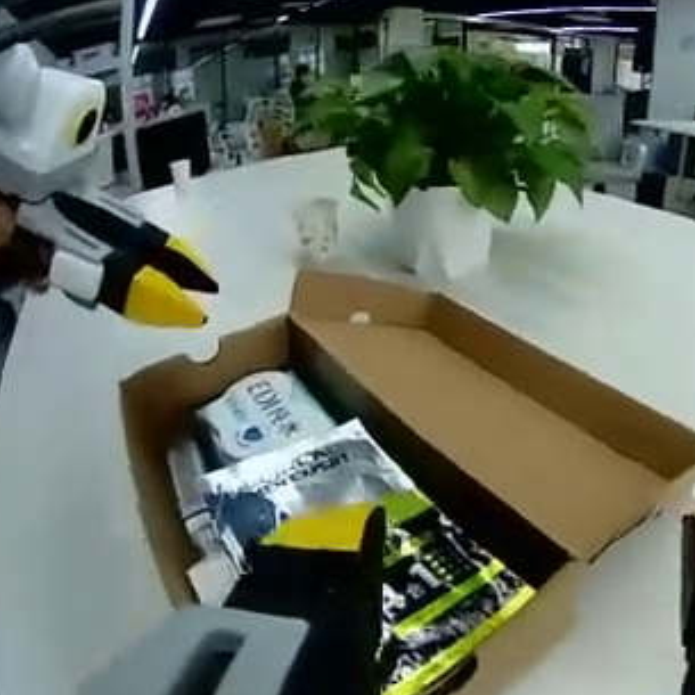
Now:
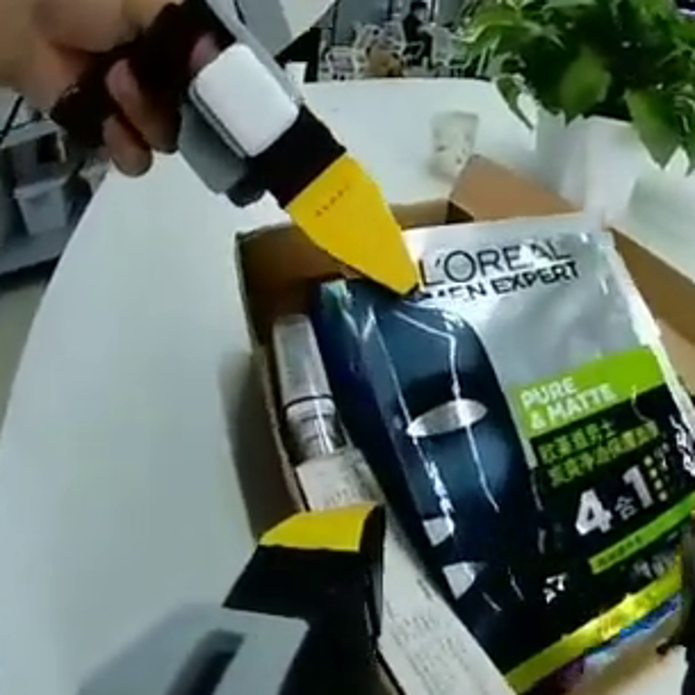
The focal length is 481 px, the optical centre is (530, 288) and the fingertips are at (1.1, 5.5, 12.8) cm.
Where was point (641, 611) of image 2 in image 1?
[451, 662]
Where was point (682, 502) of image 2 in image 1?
[469, 580]
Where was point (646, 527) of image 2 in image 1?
[435, 602]
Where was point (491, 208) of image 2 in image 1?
[325, 314]
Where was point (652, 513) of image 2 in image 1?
[440, 591]
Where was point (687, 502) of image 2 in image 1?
[473, 580]
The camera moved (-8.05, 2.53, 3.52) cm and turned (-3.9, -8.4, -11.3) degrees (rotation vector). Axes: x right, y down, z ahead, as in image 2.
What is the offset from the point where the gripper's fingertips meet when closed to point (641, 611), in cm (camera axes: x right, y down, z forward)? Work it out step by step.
Match in image 1: (451, 662)
Lens distortion: too large to triangulate
Depth by eye: about 13.7 cm
Right of the camera: about 3.9 cm
Down from the camera: about 11.3 cm
Offset = (right, down, depth) - fingertips = (3.9, 11.3, 13.7) - (1.1, 5.5, 12.8) = (2.8, 5.8, 0.9) cm
Between the fingers? no
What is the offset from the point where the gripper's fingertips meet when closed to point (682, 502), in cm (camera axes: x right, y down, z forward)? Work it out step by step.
Match in image 1: (469, 580)
Lens distortion: too large to triangulate
Depth by eye: about 15.9 cm
Right of the camera: about 5.6 cm
Down from the camera: about 7.9 cm
Offset = (right, down, depth) - fingertips = (5.6, 7.9, 15.9) - (1.1, 5.5, 12.8) = (4.5, 2.4, 3.1) cm
Between the fingers? no
